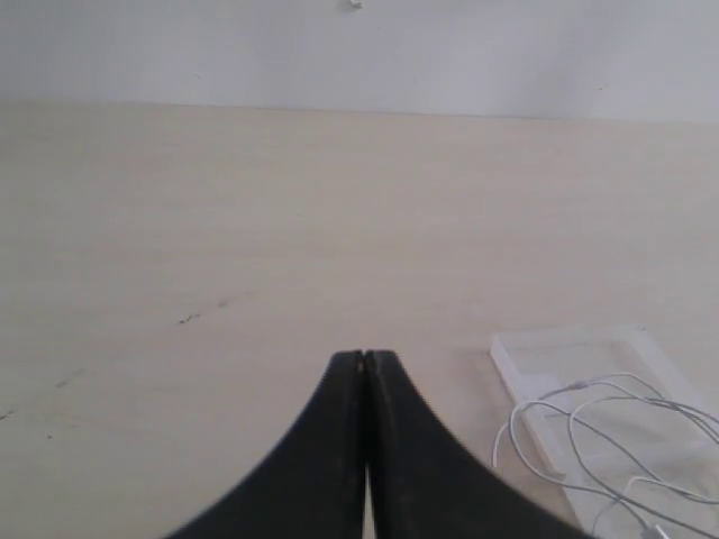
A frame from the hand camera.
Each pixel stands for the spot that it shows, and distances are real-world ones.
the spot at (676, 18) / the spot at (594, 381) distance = 54 centimeters
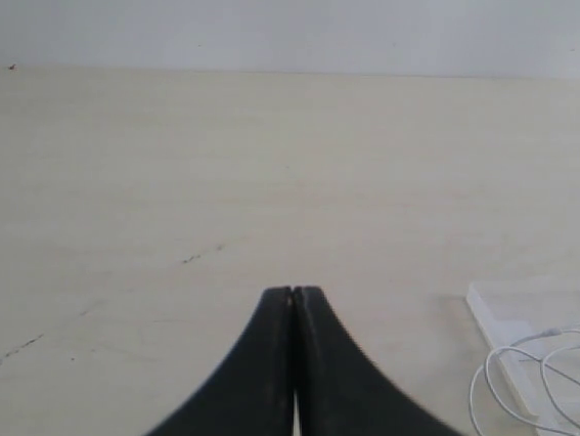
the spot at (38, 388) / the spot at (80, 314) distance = 5 centimeters
